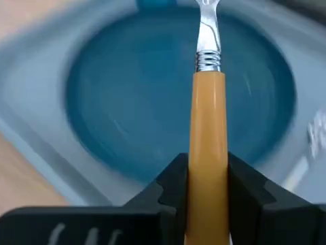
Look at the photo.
Input: Tell me how far it is between the spoon at 206,129 and the spot at 18,33. (Unit: cm) Number only.
Output: 35.6
Input: What's the camera's distance to the spoon at 206,129, in cm? Number only.
Output: 9.1
Input: How far from the camera would you say the spot at 12,163 is, in cm? Number only.
Output: 23.3
Input: Need the closer of the spot at 18,33 and the spot at 131,116 to the camera.
Output: spot at 131,116
Input: Measure the spot at 51,28 to the spot at 180,90, straight line. (Unit: cm) Number only.
Output: 20.9
Input: How far does the camera sit from the spot at 148,132, in cm? Number only.
Output: 24.7
